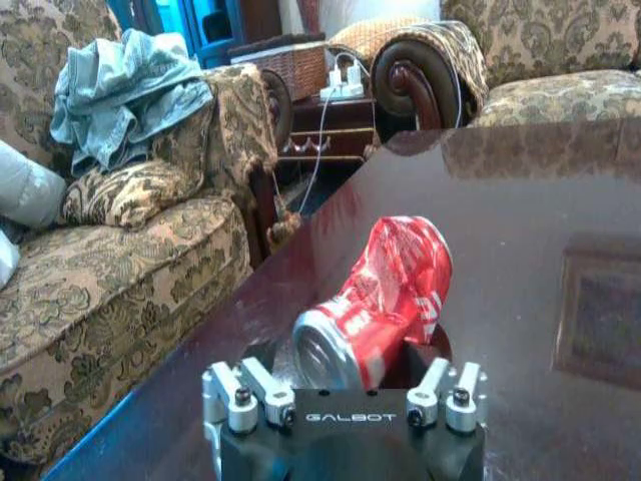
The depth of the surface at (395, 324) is 20.5 cm.
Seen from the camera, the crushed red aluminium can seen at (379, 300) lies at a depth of 22.0 cm.
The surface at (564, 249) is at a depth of 31.4 cm.
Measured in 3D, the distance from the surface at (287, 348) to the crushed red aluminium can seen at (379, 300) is 9.5 cm.
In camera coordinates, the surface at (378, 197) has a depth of 49.9 cm.
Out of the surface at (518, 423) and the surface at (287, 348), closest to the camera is the surface at (518, 423).
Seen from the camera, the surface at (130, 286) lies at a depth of 60.1 cm.
